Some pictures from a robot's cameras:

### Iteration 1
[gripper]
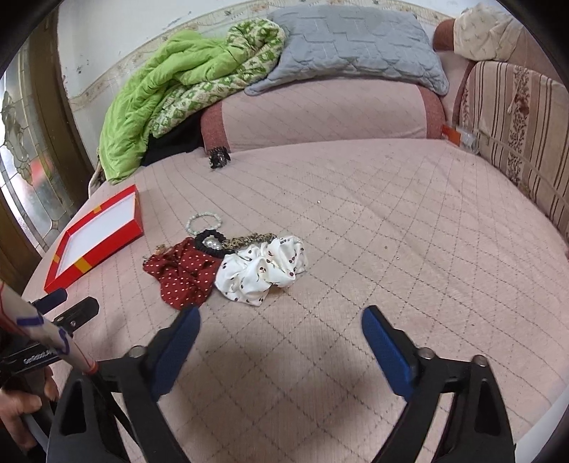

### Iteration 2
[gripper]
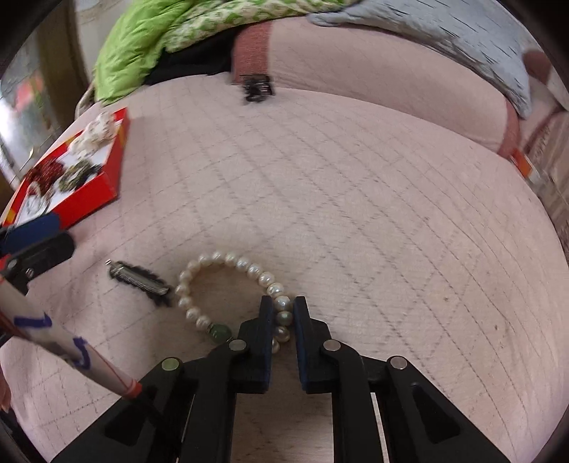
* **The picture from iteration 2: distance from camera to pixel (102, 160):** 21 centimetres
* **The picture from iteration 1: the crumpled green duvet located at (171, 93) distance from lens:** 57 centimetres
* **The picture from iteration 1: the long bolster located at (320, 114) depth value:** 53 centimetres
